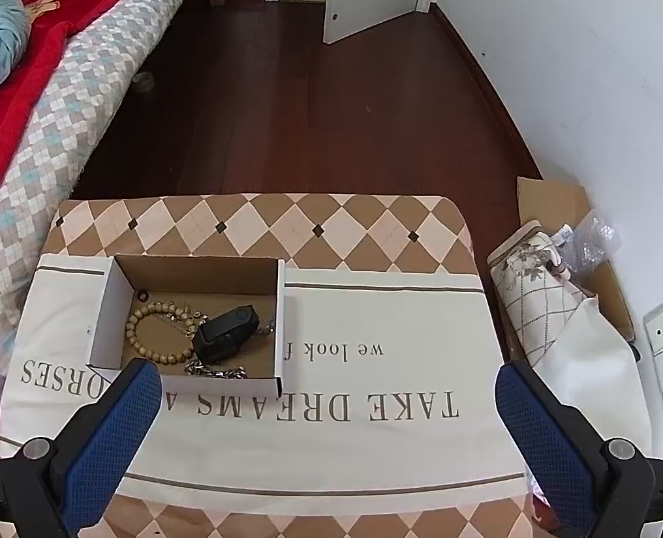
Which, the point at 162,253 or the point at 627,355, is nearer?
the point at 162,253

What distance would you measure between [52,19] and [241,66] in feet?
2.734

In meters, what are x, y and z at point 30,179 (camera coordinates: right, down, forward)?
(-0.469, -0.133, 0.487)

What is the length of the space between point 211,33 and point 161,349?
176.4cm

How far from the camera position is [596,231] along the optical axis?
80.6 centimetres

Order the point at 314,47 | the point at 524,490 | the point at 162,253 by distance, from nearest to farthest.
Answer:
the point at 524,490 < the point at 162,253 < the point at 314,47

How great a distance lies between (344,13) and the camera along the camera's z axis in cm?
153.0

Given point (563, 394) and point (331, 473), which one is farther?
point (563, 394)

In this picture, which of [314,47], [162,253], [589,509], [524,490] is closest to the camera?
[589,509]

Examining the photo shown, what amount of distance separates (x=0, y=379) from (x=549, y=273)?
1024mm

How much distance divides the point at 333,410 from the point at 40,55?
0.867 metres

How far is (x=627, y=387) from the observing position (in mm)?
642

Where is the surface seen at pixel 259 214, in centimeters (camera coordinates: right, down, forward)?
(-9.1, -6.9, 50.1)

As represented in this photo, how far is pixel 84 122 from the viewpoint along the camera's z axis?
594 mm

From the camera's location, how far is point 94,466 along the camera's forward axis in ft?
0.228

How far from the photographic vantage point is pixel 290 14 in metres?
1.781

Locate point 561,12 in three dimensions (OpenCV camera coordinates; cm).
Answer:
(70.8, -76.9, 89.3)

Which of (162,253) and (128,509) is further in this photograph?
(162,253)

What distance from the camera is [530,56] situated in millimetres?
1118

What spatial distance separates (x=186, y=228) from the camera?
1.574 feet

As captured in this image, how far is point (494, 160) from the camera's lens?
4.260 feet

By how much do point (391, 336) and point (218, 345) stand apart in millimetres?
182

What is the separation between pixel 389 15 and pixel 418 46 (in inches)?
11.73
